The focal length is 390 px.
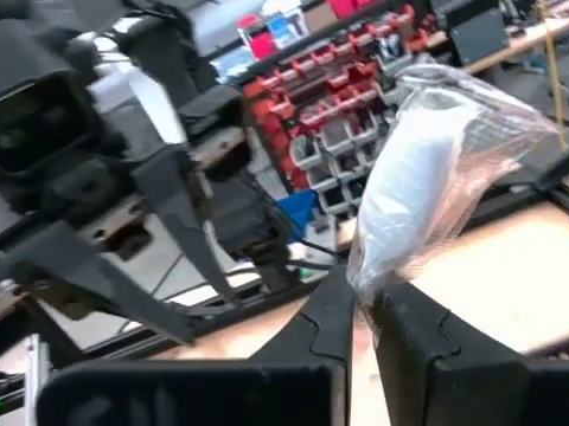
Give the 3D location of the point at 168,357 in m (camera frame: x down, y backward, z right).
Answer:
(0.208, -0.562, -0.164)

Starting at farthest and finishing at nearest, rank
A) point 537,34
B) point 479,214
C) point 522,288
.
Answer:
point 537,34
point 479,214
point 522,288

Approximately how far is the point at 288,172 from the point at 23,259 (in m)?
2.41

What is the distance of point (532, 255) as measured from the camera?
376 mm

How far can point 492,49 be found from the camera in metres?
1.73

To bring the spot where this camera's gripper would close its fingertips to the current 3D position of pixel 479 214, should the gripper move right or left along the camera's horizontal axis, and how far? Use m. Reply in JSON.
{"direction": "right", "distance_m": 0.225}

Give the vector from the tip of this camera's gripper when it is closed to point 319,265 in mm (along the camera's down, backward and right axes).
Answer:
(54, -420, 28)

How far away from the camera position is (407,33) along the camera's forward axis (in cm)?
185.8

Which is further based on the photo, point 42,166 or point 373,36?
point 373,36

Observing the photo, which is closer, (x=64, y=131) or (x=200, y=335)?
(x=64, y=131)

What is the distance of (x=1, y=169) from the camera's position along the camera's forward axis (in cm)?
17.4

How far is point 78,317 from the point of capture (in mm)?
194

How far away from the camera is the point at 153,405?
0.120 feet

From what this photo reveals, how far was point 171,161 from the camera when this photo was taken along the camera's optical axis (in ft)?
0.61

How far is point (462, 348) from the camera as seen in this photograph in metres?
0.06

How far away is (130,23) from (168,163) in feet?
1.18

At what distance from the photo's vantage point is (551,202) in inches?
16.93

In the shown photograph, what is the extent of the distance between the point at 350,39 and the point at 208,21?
3.50 m

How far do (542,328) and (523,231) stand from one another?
0.497ft

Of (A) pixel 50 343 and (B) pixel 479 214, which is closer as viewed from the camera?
(B) pixel 479 214

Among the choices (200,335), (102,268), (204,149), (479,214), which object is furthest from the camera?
(200,335)

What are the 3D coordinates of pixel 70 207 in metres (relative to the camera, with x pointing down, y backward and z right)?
(-0.002, -0.187, -0.099)

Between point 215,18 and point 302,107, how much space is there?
3.29m

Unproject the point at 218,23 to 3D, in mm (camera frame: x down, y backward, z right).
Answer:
(-2321, -4758, -791)

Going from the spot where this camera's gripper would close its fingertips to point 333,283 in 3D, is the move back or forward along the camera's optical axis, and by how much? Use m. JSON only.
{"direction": "back", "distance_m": 0.018}

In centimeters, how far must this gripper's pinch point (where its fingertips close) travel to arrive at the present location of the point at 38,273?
13.7
